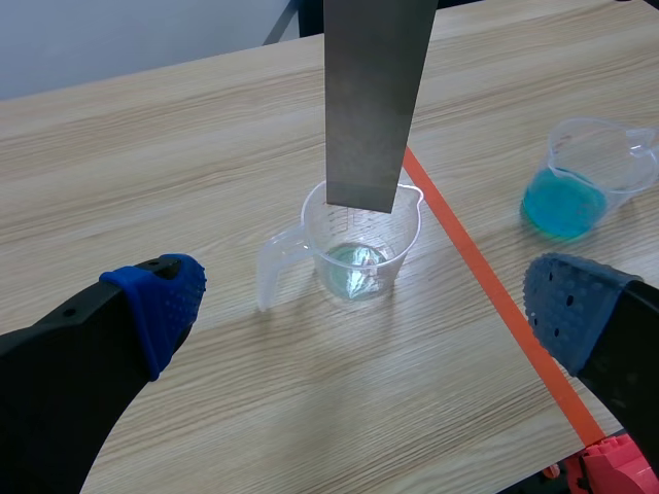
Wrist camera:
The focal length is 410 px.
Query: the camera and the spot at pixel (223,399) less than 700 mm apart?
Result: yep
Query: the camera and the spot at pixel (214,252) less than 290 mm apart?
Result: nope
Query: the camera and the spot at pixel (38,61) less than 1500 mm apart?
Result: yep
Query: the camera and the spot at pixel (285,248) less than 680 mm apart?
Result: yep
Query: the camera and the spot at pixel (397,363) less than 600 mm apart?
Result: yep
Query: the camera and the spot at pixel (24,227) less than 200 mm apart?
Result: nope
